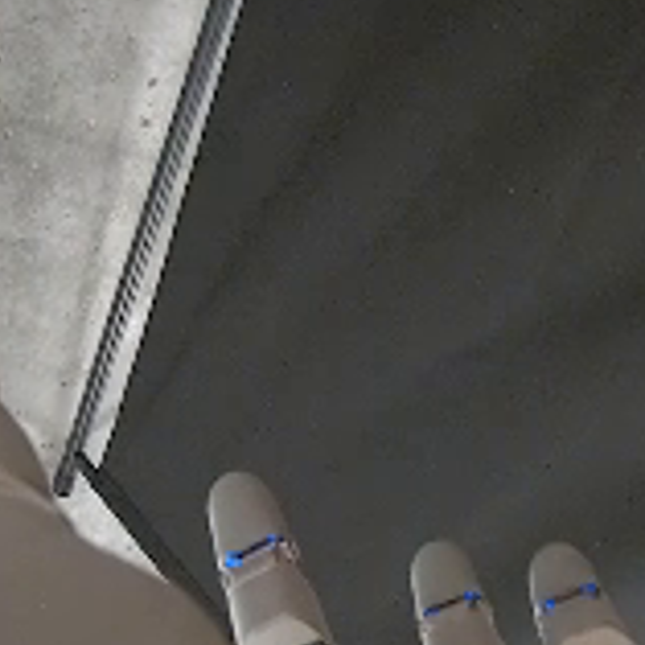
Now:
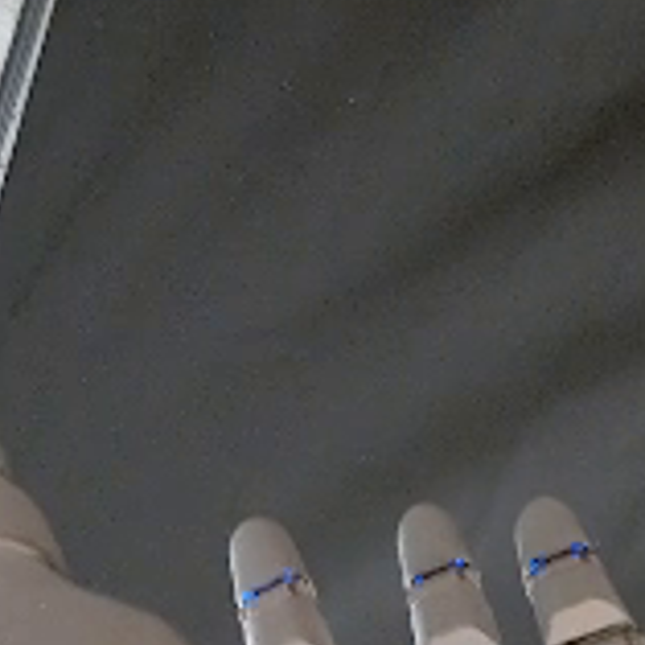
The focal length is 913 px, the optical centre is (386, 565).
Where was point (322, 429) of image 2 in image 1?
[540, 461]
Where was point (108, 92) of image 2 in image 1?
[304, 91]
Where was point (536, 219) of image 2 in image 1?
out of view
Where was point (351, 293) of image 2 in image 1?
[581, 316]
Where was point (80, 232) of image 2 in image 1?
[269, 240]
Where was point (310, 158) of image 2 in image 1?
[537, 165]
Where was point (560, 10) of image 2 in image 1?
out of view
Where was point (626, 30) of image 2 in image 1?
out of view
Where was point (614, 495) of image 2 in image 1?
out of view
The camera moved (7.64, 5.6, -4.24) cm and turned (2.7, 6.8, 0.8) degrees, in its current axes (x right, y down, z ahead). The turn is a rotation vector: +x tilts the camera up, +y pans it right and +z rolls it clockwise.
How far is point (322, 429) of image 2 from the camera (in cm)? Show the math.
Match in image 1: (540, 461)
Lens distortion: small, but non-square pixels can throw off triangulation
Depth by eye ≈ 66.8 cm
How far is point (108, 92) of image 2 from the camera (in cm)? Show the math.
Match in image 1: (304, 91)
Lens distortion: small, but non-square pixels can throw off triangulation
Depth by eye ≈ 75.2 cm
